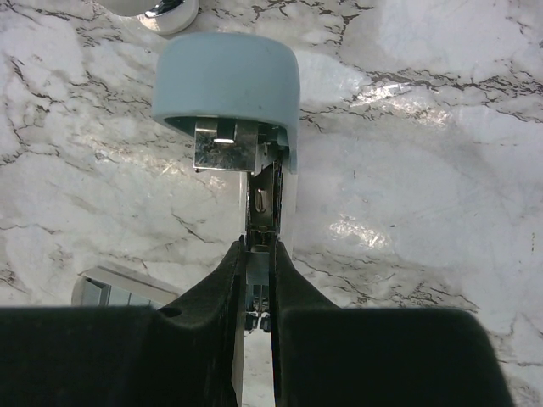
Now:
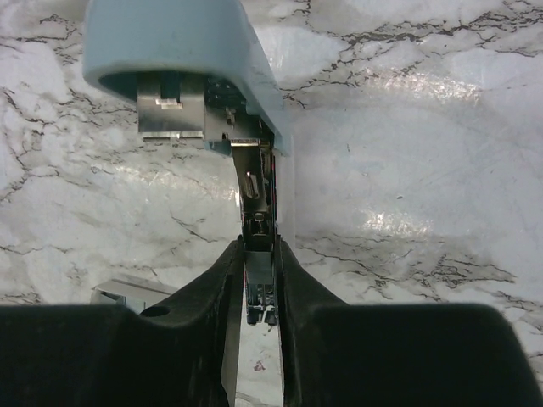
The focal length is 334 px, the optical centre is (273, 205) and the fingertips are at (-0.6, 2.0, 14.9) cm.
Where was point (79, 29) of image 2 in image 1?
[108, 14]
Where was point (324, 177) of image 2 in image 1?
[327, 198]
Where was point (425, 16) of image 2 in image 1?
[443, 69]
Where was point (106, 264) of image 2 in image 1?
[94, 250]
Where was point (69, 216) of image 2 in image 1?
[62, 198]
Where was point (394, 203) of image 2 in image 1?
[386, 230]
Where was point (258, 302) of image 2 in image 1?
[254, 308]
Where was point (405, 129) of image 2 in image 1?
[408, 165]
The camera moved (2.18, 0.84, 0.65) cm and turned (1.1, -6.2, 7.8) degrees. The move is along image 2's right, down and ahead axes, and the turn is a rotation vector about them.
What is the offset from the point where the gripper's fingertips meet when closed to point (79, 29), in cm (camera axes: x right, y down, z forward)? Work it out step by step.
Same point in image 1: (108, 14)
Lens distortion: small
Corrected for the turn = (108, 14) rotated by (-1.1, 6.2, -7.8) degrees = (130, 52)
Shift in x = 130 - 79 = 51 px
Pixels from centre = 130 - 273 = -143 px
Depth = (focal length · move right - pixels from centre · move ahead) / shift = (334 · 2.18 - (-143) · 0.65) / 51 = (728.12 - (-92.95)) / 51 = 821.07 / 51 = 16.1 cm
Right of the camera ≈ -9.5 cm
Down from the camera ≈ -8.6 cm
From the fingertips = (right, down, depth) - fingertips = (-9.5, -8.6, 16.1) - (-0.6, 2.0, 14.9) = (-8.9, -10.6, 1.2) cm
Between the fingers? no
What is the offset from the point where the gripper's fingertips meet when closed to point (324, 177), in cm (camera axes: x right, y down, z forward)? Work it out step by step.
Same point in image 1: (327, 198)
Lens distortion: small
Corrected for the turn = (327, 198) rotated by (-1.1, 6.2, -7.8) degrees = (364, 194)
Shift in x = 364 - 324 = 40 px
Pixels from centre = 364 - 273 = 91 px
Depth = (focal length · move right - pixels from centre · move ahead) / shift = (334 · 2.18 - 91 · 0.65) / 40 = (728.12 - 59.15) / 40 = 668.97 / 40 = 16.7 cm
Right of the camera = (x - centre x) · depth / focal length = (324 - 273) · 16.7 / 334 = 2.5 cm
Down from the camera = (y - centre y) · depth / focal length = (177 - 205) · 16.7 / 334 = -1.4 cm
From the fingertips = (right, down, depth) - fingertips = (2.5, -1.4, 16.7) - (-0.6, 2.0, 14.9) = (3.1, -3.4, 1.8) cm
Between the fingers? no
